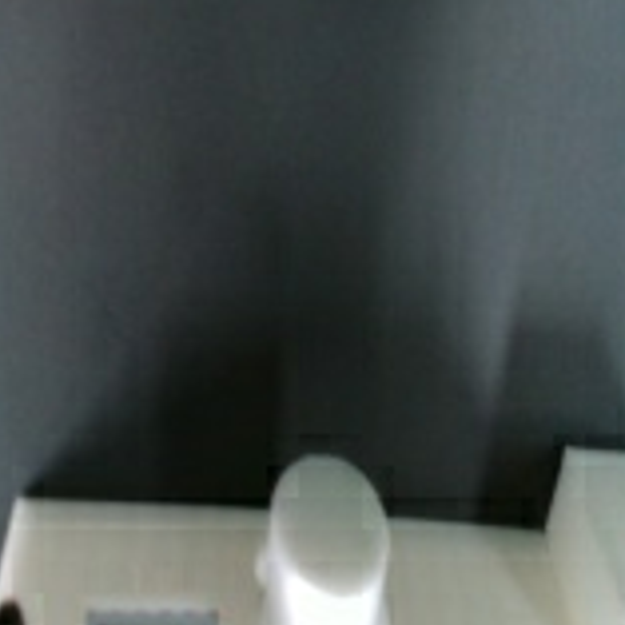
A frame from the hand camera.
The depth at the point at (113, 332) is 12cm.
The range from the camera to the point at (427, 380) is 14cm.
From where the picture was taken, the point at (165, 149) is about 11cm away.
The distance between the lens and the point at (491, 101) is 12cm.
Seen from the camera, the point at (224, 324) lies at a depth of 13cm.
In this image, the depth of the point at (364, 280) is roughly 13cm.
The point at (443, 459) lies at roughly 14cm from the camera.
